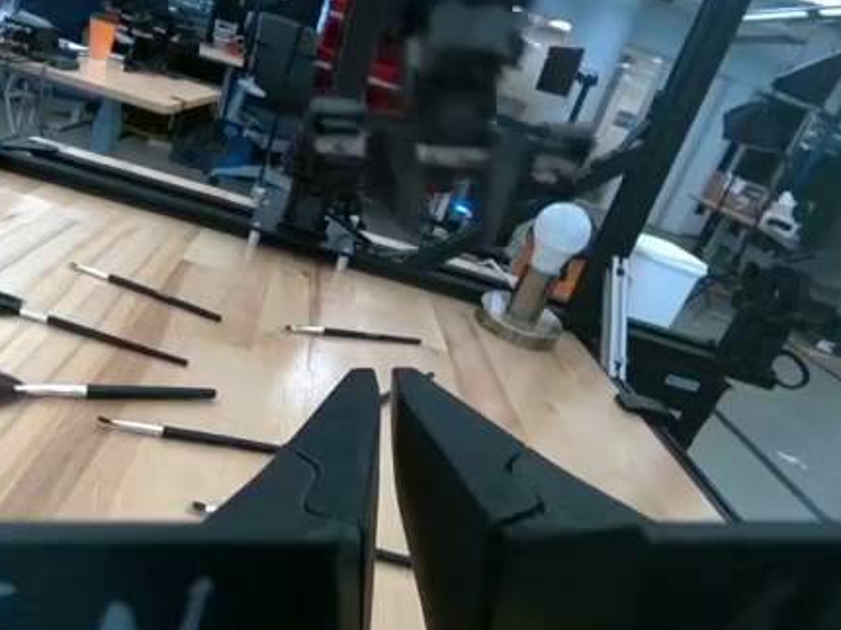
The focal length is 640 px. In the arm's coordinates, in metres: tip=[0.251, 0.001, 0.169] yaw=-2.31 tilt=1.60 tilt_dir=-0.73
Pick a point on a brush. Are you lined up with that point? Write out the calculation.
Brush: at (0, 304)
Spot straight below the gripper: below the image
Offset right in the image ≈ -0.209 m
Offset up in the image ≈ 0.330 m
Image right, in the arm's axes = (cos(yaw), sin(yaw)) = (cos(-2.31), sin(-2.31)) = (-0.674, -0.739)
Image up, in the arm's axes = (-sin(yaw), cos(yaw)) = (0.739, -0.674)
Move = offset right * image right + offset up * image up = -0.209 * (-0.674, -0.739) + 0.330 * (0.739, -0.674) = (0.385, -0.068) m
Target = tip + move = (0.251, 0.001) + (0.385, -0.068) = (0.636, -0.067) m
Length of the move = sqrt(0.385^2 + (-0.068)^2) = 0.391 m
Lined up (within 0.02 m)? 0.391 >= 0.02, so no
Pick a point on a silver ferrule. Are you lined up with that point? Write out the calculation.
Silver ferrule: at (36, 390)
Spot straight below the gripper: below the image
Offset right in the image ≈ -0.143 m
Offset up in the image ≈ 0.243 m
Image right, in the arm's axes = (cos(yaw), sin(yaw)) = (cos(-2.31), sin(-2.31)) = (-0.674, -0.739)
Image up, in the arm's axes = (-sin(yaw), cos(yaw)) = (0.739, -0.674)
Move = offset right * image right + offset up * image up = -0.143 * (-0.674, -0.739) + 0.243 * (0.739, -0.674) = (0.276, -0.058) m
Target = tip + move = (0.251, 0.001) + (0.276, -0.058) = (0.527, -0.057) m
Length of the move = sqrt(0.276^2 + (-0.058)^2) = 0.282 m
Lined up (within 0.02 m)? 0.282 >= 0.02, so no
